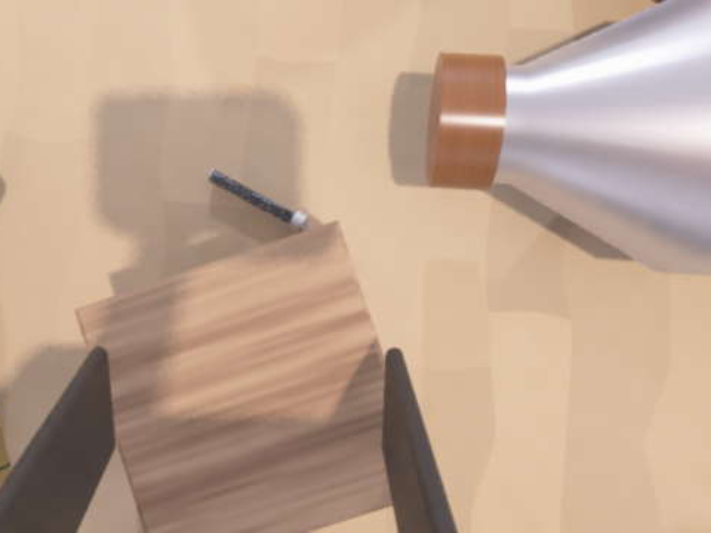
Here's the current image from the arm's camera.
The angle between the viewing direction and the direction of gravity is 2°.
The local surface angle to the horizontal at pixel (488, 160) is 43°.
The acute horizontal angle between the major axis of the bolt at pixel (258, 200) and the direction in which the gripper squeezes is 29°.
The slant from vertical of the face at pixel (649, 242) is 18°.
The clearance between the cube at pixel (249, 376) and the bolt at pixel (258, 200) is 0.5 cm.
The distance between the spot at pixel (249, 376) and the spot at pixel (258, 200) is 6.5 cm.
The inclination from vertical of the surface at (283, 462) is 90°.
